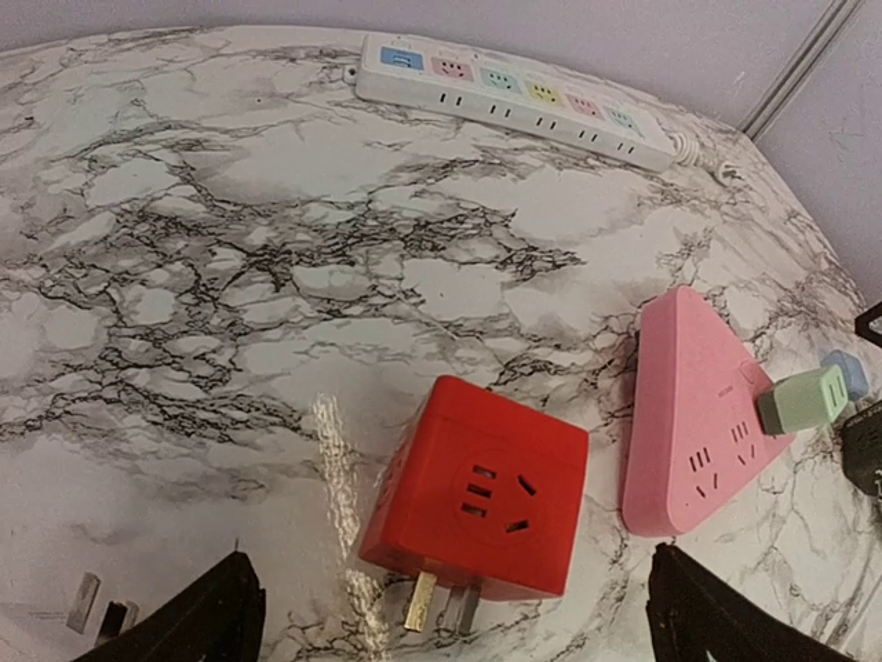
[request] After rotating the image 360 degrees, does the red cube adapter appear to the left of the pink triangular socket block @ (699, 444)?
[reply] Yes
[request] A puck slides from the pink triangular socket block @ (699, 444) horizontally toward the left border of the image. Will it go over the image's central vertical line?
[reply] Yes
